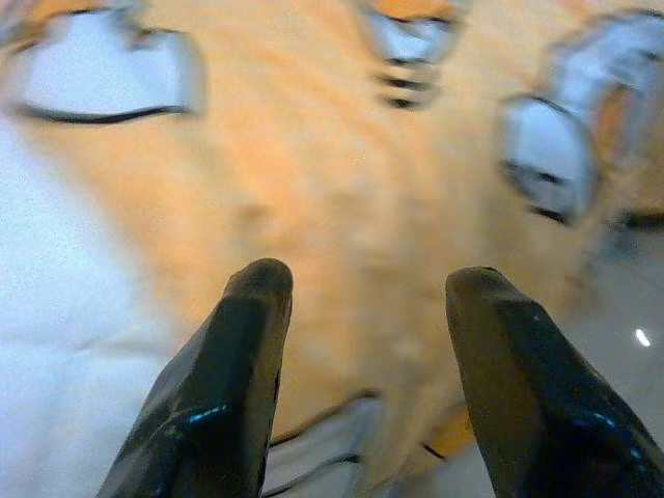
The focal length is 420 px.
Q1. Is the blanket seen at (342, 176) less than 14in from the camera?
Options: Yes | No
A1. Yes

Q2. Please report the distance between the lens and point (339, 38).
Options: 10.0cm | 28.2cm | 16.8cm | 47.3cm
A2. 28.2cm

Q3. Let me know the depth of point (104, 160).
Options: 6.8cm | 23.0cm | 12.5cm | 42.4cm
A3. 23.0cm

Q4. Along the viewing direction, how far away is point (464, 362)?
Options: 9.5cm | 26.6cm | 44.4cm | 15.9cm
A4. 9.5cm

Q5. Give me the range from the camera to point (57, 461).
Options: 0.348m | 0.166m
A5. 0.166m

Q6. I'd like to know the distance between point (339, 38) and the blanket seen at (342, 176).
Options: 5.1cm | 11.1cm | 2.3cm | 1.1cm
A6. 11.1cm

